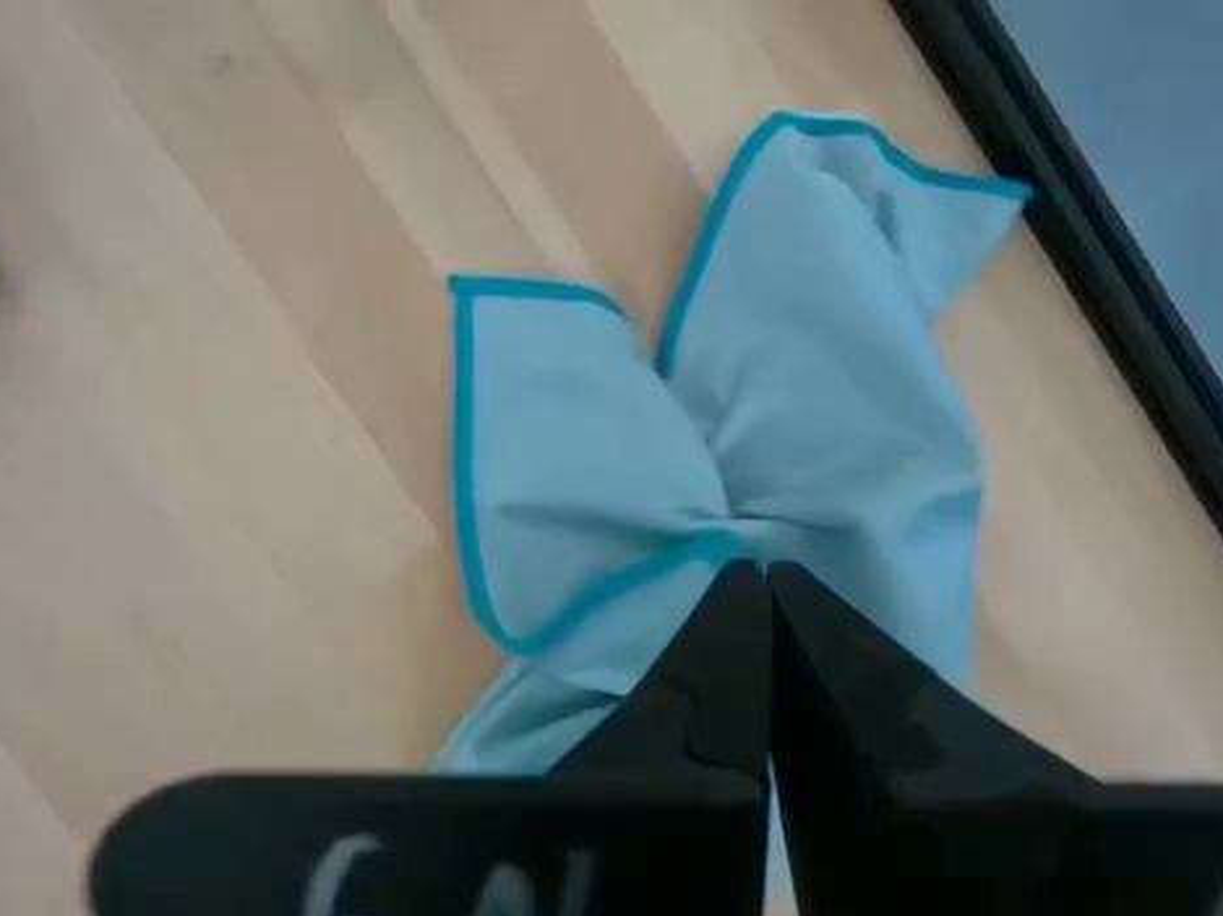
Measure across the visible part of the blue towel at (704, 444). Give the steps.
Real size ≈ 17.0 cm
Edges: (456, 435), (978, 455)
Size in the image = √((978 - 456)² + (455 - 435)²) = 522 px
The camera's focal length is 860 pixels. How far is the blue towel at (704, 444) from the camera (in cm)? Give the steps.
Distance from the camera = focal length · real size / size in the image = 860 · 17.0 / 522 = 28.0 cm
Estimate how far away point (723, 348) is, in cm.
29.2
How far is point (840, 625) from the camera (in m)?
0.085
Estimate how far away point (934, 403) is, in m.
0.272
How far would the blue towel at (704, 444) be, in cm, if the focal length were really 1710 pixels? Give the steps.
Distance from the camera = focal length · real size / size in the image = 1710 · 17.0 / 522 = 55.7 cm
